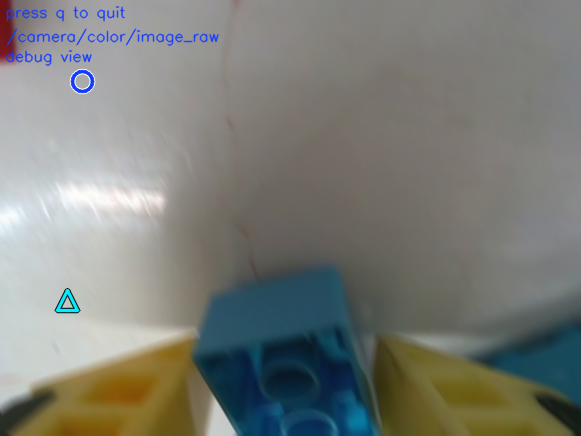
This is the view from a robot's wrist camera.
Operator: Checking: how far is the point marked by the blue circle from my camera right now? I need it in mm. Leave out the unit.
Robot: 73
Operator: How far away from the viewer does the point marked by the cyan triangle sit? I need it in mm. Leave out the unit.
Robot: 98
